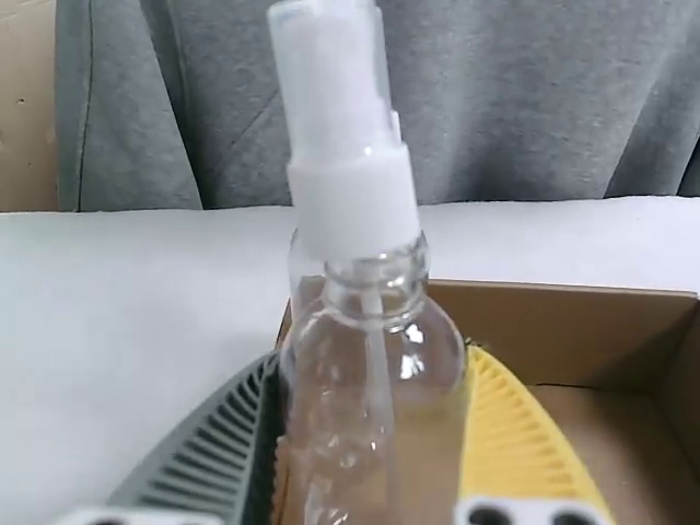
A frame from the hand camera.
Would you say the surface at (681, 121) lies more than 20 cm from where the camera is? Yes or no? Yes.
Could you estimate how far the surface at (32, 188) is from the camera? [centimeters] Approximately 105.3 cm.
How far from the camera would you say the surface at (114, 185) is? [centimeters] Approximately 39.6 cm.
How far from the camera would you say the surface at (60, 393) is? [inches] Approximately 9.3 in.
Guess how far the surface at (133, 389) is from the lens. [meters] Approximately 0.237 m.
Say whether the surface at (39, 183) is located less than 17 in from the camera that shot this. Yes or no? No.
